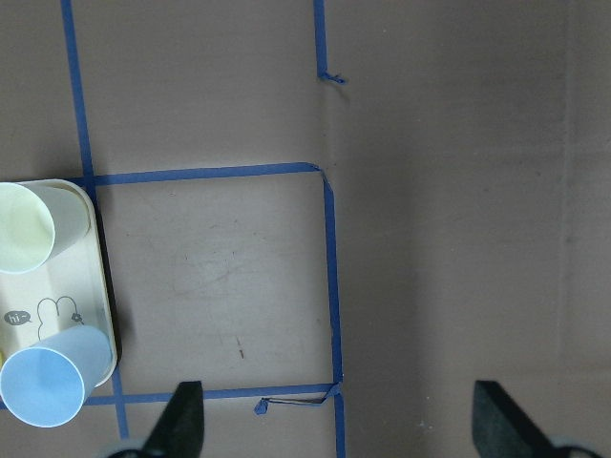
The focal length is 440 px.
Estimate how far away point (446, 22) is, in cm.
42.1
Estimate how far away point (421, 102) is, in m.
0.433
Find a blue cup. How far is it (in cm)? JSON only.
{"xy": [48, 379], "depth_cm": 44.2}
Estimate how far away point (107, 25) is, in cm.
42.1
